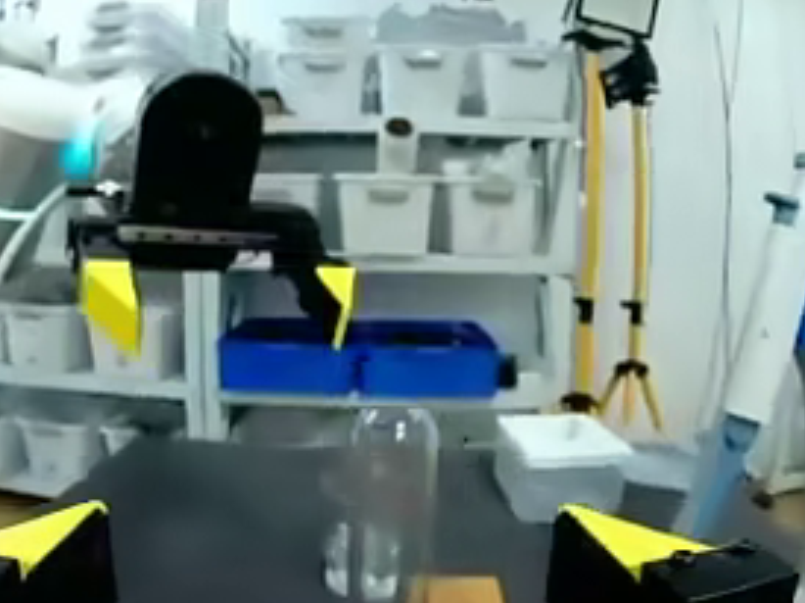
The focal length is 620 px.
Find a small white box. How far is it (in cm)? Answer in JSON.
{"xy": [386, 210], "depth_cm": 175.6}
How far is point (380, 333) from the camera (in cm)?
220.7
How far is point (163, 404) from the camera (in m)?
2.202
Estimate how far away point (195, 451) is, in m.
0.711
